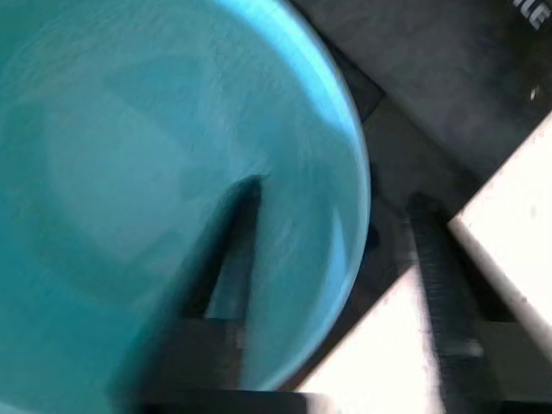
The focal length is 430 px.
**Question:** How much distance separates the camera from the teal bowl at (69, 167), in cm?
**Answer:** 15.6 cm

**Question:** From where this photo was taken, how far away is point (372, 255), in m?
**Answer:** 0.163 m

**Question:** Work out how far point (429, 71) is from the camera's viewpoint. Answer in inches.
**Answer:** 5.8 in

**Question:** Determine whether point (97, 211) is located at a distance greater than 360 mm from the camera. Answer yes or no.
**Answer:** No

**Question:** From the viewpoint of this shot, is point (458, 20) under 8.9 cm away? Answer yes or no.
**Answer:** No

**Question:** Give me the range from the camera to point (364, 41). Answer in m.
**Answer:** 0.144 m

